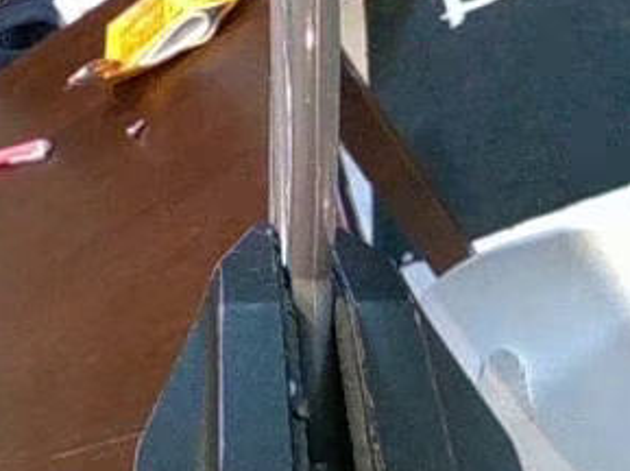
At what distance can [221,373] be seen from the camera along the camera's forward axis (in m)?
0.079

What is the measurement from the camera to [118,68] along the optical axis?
1.919ft

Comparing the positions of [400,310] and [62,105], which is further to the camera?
[62,105]

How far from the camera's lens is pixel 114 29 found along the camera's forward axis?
2.230 feet

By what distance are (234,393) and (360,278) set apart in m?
0.020

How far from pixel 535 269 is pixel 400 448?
0.661 metres

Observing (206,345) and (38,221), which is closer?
(206,345)

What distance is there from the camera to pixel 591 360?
0.650m

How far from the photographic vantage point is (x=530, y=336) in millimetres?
688

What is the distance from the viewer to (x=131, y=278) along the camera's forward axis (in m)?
0.426

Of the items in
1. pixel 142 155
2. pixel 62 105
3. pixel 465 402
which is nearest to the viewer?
pixel 465 402

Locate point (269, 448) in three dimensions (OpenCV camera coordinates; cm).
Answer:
(-0.4, 1.7, 7.2)

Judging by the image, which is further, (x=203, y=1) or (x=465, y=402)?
(x=203, y=1)

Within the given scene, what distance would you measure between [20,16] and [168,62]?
0.522 meters

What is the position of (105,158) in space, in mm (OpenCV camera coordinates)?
(-131, -48, 541)

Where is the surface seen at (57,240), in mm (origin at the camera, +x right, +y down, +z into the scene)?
(-148, 3, 497)

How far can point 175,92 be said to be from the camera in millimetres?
549

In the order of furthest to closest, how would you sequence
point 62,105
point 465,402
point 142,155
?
1. point 62,105
2. point 142,155
3. point 465,402

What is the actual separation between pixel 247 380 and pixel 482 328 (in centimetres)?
65.6

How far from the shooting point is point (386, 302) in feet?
0.287

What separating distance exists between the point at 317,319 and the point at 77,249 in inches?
16.09

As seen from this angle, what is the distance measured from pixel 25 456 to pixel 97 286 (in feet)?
0.304

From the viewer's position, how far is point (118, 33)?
0.668 m
